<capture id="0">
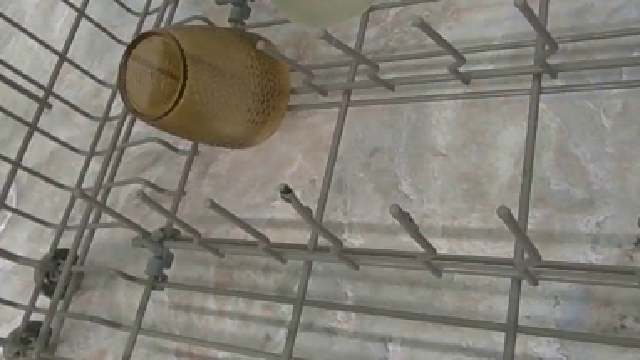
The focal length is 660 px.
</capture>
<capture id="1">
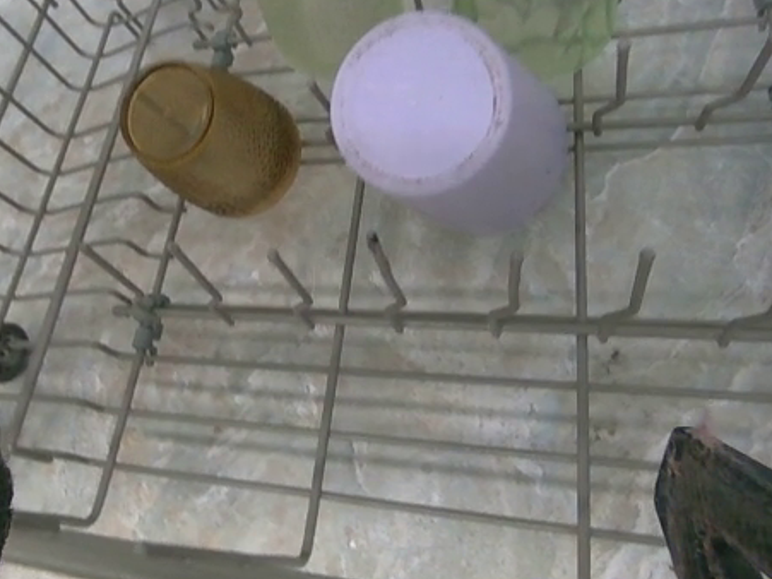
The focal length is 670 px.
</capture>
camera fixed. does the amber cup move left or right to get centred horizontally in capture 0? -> right
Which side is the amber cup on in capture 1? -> left
